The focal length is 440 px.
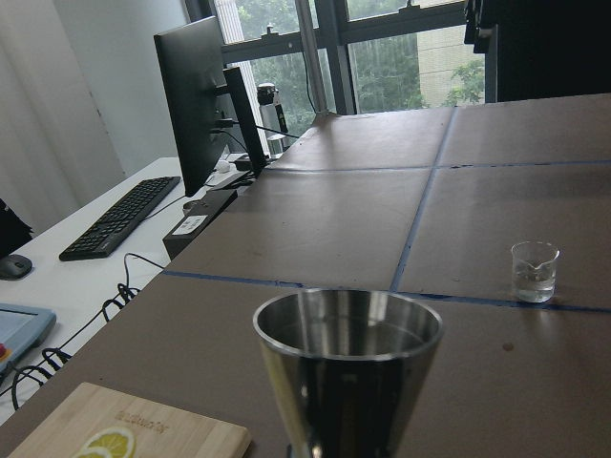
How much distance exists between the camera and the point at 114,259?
105.4 cm

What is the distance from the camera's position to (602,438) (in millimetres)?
374

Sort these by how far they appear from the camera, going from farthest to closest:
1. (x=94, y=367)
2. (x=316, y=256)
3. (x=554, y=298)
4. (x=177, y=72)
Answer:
(x=177, y=72)
(x=316, y=256)
(x=94, y=367)
(x=554, y=298)

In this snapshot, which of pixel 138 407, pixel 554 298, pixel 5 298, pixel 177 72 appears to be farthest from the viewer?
pixel 5 298

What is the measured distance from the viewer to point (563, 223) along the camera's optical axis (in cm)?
65.1

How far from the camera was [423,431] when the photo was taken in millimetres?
413

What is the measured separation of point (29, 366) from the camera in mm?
658

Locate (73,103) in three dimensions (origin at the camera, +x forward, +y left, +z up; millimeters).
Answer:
(2122, 1111, 614)

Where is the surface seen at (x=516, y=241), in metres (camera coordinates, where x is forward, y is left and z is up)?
(0.635, -0.302, -0.015)

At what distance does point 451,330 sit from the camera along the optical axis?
1.686 feet

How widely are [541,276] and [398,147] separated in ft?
1.909

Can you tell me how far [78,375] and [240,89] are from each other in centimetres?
74.0

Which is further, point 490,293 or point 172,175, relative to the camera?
point 172,175

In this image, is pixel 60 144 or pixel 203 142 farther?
pixel 60 144

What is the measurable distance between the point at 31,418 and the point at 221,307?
0.260 m

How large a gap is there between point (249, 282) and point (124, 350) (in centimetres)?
19.6

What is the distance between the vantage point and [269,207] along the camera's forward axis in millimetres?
892

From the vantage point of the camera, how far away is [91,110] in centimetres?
211.4

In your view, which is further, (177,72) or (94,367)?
(177,72)

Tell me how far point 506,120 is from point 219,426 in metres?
0.939

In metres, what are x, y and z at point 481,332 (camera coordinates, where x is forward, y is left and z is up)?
(0.502, -0.199, -0.114)

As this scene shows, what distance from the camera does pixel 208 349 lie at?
0.567 m

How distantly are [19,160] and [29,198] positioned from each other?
231 millimetres
